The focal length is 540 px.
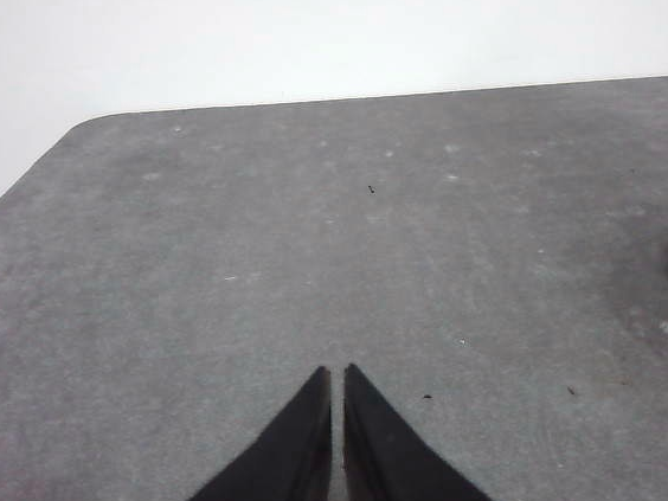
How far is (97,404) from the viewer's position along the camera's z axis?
0.280 meters

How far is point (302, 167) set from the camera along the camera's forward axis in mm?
527

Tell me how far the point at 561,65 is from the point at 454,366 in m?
0.547

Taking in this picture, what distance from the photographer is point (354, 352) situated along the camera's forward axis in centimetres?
30.3

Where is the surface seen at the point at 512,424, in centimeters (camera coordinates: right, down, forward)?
(8.5, 8.3, 25.7)

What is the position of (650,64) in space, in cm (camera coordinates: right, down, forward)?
(41.0, -24.1, 69.7)

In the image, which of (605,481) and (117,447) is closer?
(605,481)

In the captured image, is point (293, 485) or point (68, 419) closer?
point (293, 485)

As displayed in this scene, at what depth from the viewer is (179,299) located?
0.353 m

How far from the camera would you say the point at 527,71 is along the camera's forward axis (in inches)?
27.16

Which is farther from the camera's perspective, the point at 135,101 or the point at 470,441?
the point at 135,101

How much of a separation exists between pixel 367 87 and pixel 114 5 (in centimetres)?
31.1

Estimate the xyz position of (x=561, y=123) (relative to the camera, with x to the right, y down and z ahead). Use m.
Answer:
(0.249, -0.139, 0.589)

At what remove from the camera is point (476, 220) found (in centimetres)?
42.2

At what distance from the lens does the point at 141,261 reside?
39.5 cm

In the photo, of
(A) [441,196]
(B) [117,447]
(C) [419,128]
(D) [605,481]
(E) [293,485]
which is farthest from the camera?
(C) [419,128]

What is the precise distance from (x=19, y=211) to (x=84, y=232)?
0.282 ft

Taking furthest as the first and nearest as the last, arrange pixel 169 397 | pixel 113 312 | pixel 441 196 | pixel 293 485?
pixel 441 196 > pixel 113 312 > pixel 169 397 > pixel 293 485

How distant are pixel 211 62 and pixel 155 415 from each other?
503 millimetres

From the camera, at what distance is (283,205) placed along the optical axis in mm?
459

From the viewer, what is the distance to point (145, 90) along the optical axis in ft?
2.215

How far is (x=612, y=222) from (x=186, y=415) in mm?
335

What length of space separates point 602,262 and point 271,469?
1.131ft
